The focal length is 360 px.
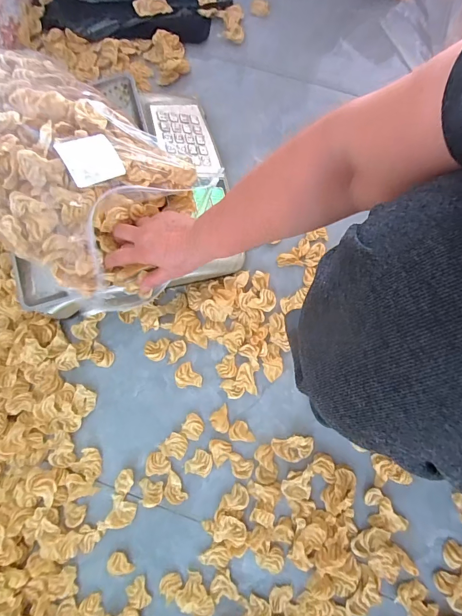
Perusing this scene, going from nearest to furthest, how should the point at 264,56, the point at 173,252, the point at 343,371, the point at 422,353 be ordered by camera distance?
the point at 422,353 < the point at 343,371 < the point at 173,252 < the point at 264,56

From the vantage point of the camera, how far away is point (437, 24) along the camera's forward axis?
65.5cm

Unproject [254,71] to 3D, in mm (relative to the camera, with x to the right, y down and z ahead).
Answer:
(53, -466, 692)

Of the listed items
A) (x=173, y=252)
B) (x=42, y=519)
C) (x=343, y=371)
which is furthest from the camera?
(x=42, y=519)

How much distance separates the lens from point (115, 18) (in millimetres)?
712

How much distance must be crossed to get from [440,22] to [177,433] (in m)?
0.907

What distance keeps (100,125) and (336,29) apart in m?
0.553

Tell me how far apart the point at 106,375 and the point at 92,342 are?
63 millimetres

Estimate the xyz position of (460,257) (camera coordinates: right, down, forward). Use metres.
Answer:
(0.093, -0.020, 0.134)

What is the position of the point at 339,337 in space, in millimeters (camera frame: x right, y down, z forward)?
(53, 14, 166)

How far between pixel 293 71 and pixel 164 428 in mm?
713

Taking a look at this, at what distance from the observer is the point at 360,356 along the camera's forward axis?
15.5 centimetres

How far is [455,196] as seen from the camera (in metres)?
0.158

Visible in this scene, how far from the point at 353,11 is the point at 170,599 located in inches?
43.38

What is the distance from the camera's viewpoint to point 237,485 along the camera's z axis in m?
0.575

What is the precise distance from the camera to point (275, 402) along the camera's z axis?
59.4 centimetres

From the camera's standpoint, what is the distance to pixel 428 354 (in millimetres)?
134

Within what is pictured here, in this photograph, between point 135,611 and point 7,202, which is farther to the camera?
point 135,611

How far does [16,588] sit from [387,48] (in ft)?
3.698

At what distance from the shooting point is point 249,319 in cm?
60.0

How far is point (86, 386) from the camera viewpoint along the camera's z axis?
2.070ft

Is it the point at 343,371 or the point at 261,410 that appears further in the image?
the point at 261,410

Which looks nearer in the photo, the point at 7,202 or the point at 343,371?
the point at 343,371
